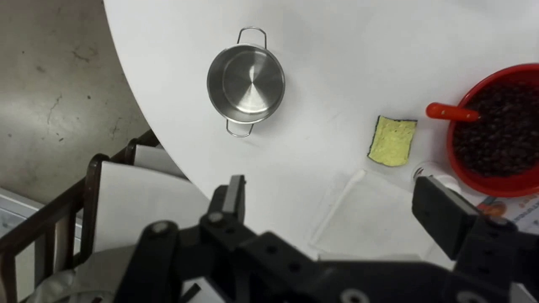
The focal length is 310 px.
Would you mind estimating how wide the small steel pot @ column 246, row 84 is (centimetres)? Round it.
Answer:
11 cm
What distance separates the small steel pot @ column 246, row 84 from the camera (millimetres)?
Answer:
436 mm
